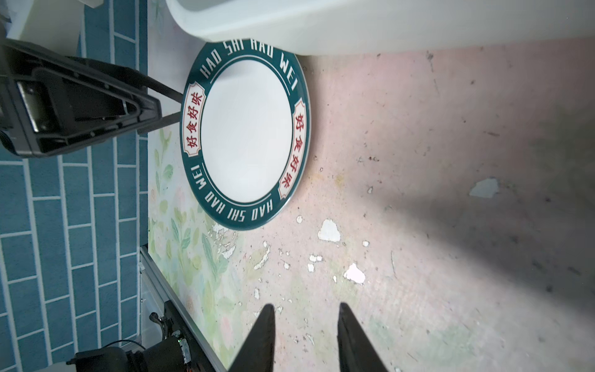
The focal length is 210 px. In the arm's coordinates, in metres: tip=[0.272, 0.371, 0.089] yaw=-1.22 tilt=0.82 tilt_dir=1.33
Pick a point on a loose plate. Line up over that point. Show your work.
Loose plate: pixel (248, 129)
Where the gripper would land: (369, 264)
Offset right in the image ≈ -0.117 m
Offset up in the image ≈ 0.105 m
Image right, in the arm's axes = (cos(yaw), sin(yaw)) = (cos(-1.22), sin(-1.22)) = (0.344, -0.939)
Image up, in the arm's axes = (-sin(yaw), cos(yaw)) = (0.939, 0.344)
Move = offset right × image right + offset up × image up = -0.117 × (0.344, -0.939) + 0.105 × (0.939, 0.344) = (0.058, 0.146) m
New position = tip + move = (0.272, 0.371) + (0.058, 0.146) = (0.330, 0.517) m
Length of the move = √(0.058² + 0.146²) = 0.157 m
Lined up already (within 0.02 m)? 0.157 ≥ 0.02, so no
